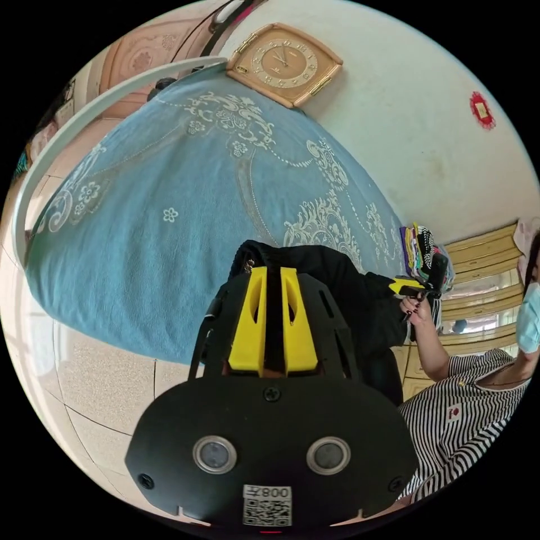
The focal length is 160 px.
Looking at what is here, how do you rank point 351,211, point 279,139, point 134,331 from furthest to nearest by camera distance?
point 351,211 > point 279,139 > point 134,331

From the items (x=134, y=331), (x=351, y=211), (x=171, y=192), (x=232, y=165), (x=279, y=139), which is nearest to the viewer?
(x=134, y=331)

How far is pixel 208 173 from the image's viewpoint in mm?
249

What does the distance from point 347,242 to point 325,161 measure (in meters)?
0.344

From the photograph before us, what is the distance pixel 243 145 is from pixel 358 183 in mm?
626

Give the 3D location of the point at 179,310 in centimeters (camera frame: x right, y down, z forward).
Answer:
(-12.6, 4.9, 19.4)

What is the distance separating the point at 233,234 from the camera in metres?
0.259

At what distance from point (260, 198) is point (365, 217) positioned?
557mm

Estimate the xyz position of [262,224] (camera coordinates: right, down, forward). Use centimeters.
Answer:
(-1.7, -9.6, 29.6)

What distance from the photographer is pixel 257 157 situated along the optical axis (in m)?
0.321

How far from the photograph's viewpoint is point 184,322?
0.639 feet

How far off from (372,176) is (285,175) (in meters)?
0.896

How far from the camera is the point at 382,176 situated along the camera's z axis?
79.7 centimetres

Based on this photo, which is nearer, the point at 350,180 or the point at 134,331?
the point at 134,331

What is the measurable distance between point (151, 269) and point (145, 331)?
8.4 centimetres

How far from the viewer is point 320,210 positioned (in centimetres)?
41.9

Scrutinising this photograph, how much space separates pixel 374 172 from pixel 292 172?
85.4cm

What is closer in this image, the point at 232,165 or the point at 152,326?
the point at 152,326

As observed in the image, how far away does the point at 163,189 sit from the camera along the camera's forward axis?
200mm

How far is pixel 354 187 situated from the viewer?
1.989 feet

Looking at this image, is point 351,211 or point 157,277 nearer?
point 157,277

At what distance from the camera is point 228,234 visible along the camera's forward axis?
254 mm

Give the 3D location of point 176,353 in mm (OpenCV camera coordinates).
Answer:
(-135, 113, 185)
